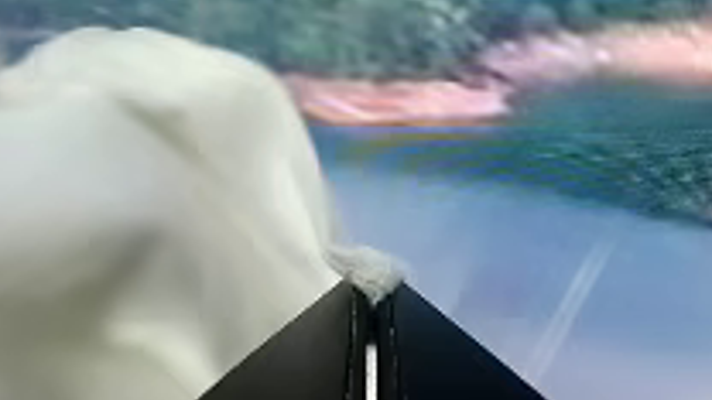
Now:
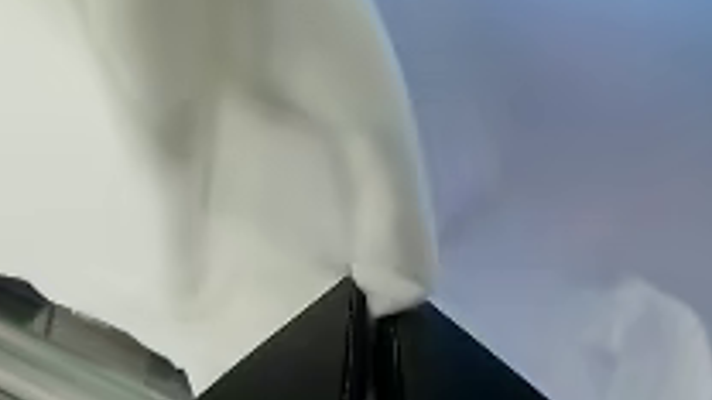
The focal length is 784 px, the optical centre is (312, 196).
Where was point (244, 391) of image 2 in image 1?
on the gripper
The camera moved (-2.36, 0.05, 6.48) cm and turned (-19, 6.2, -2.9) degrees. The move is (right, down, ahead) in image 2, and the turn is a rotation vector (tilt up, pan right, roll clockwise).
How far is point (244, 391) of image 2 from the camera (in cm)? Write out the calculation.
Same point in image 1: it moves with the camera, so can't triangulate
Depth by eye ≈ 11.4 cm
